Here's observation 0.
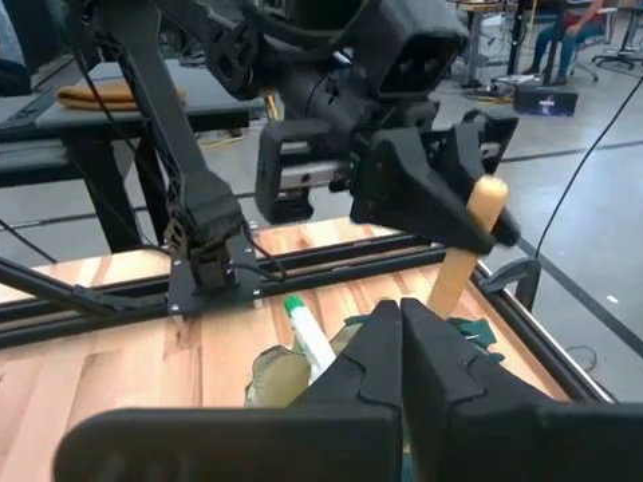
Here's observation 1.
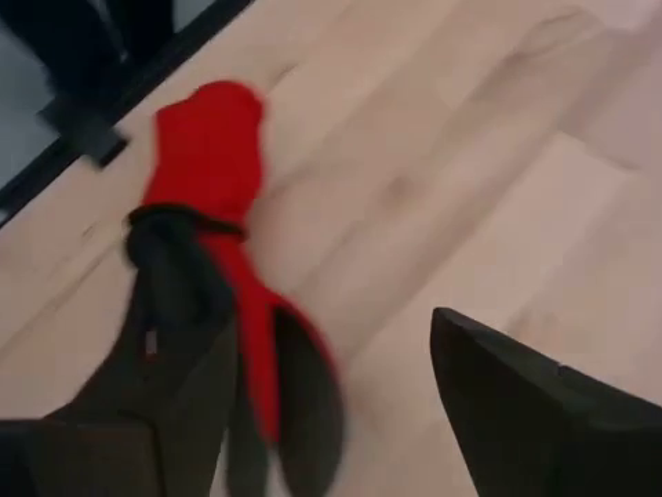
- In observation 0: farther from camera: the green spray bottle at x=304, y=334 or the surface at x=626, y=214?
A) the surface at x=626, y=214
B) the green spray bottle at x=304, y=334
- A)
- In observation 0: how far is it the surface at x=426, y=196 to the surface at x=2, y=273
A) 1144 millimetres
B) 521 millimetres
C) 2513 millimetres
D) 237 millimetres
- B)
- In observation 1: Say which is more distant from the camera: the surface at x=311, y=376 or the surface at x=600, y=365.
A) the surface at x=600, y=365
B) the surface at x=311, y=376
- A)
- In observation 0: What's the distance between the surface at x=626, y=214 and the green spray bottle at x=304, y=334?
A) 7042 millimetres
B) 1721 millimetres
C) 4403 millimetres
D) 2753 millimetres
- D)
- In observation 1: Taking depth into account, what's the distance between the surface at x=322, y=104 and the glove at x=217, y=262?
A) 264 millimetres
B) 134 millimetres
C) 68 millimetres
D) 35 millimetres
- B)
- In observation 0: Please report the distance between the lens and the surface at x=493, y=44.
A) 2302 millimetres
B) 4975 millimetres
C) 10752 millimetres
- B)
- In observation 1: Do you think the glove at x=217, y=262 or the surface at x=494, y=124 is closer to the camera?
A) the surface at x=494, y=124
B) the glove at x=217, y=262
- B)
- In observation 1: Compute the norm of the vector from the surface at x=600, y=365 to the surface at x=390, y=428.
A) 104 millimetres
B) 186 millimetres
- A)
